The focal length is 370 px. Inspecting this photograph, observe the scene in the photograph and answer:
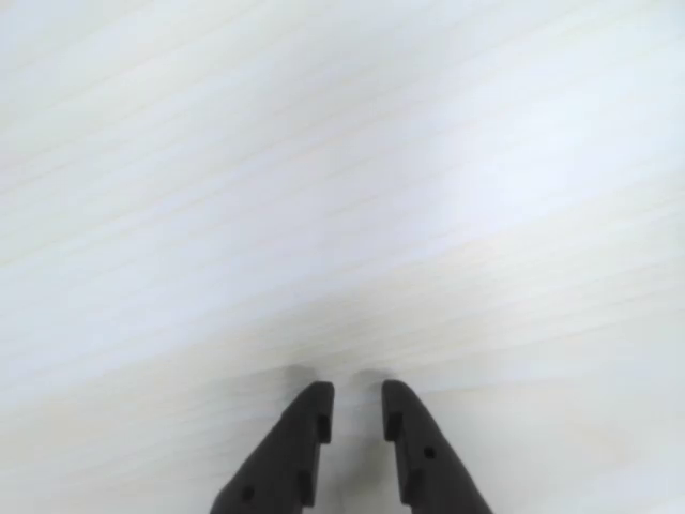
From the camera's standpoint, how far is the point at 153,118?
130mm

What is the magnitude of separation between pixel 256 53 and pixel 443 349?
0.374 feet

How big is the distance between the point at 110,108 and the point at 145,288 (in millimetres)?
65

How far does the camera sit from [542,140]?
4.35 inches

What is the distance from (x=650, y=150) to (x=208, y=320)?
145 mm

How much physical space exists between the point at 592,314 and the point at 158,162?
0.480 feet

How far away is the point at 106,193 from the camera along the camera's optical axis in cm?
13.3

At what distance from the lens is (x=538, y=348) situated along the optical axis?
4.39 inches

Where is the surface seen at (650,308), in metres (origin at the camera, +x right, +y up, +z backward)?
(0.097, -0.008, -0.106)

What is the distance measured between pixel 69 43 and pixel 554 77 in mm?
165

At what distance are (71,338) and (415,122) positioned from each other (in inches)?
5.55

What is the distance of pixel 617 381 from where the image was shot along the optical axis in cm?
10.8

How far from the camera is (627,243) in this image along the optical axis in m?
0.11

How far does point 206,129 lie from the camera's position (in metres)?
0.13

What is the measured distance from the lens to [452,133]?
115 millimetres

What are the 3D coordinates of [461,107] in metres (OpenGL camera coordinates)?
(0.046, 0.053, -0.114)

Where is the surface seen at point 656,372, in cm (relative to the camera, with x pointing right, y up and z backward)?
(10.0, -2.6, -10.6)

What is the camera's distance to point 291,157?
0.12m
